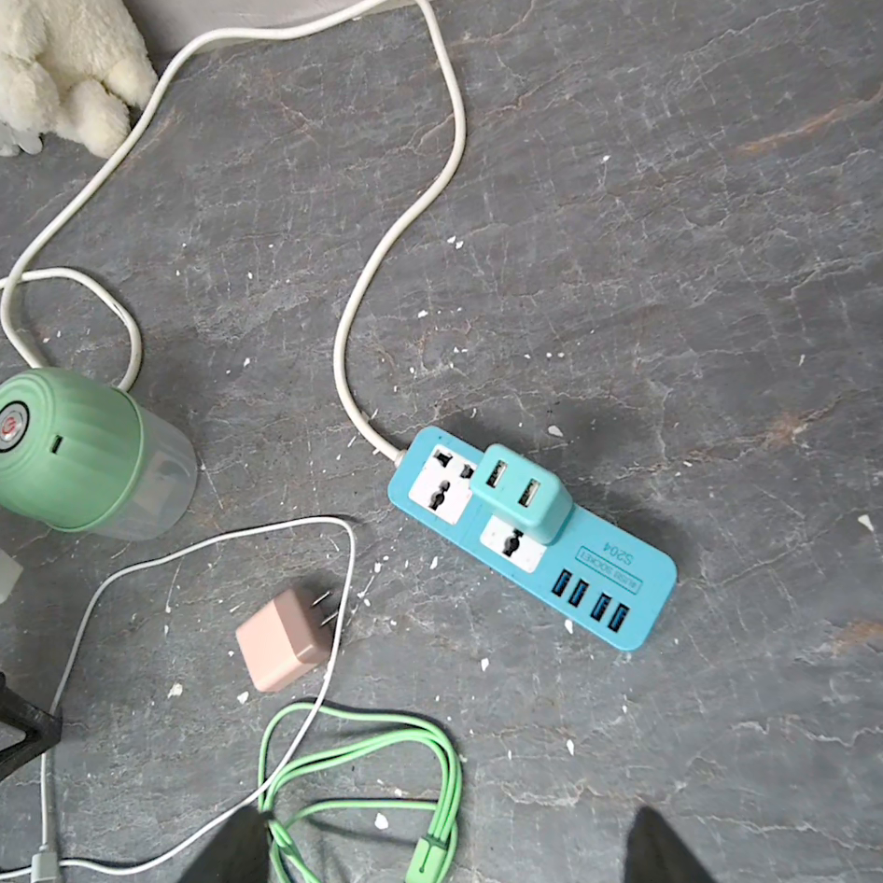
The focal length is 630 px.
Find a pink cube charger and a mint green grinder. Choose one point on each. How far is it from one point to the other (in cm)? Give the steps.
Pink cube charger: pixel (283, 641), depth ≈ 35.9 cm
Mint green grinder: pixel (77, 458), depth ≈ 34.9 cm
Gap across the image ≈ 14.8 cm
Depth gap = 35.9 − 34.9 = 1.0 cm
Total distance = √(gap across the image² + depth gap²) = √(14.8² + 1.0²) = 14.8 cm
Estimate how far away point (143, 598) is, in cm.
43.2
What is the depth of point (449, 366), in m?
0.404
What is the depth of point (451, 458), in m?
0.353
